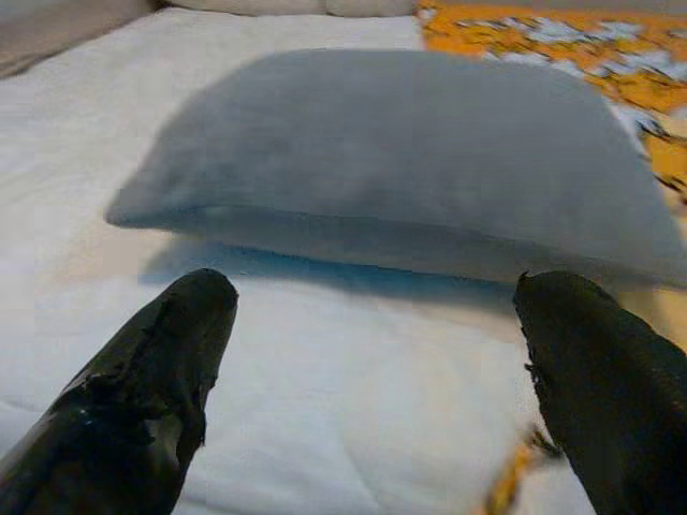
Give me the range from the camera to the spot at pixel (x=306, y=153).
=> 302 mm
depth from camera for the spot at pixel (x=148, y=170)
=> 309 mm
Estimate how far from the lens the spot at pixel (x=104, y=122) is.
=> 610 mm
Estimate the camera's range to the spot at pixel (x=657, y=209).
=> 292 mm
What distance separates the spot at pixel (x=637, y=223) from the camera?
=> 282 mm
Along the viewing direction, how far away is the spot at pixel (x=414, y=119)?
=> 312 mm
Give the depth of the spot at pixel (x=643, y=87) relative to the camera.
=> 739 mm
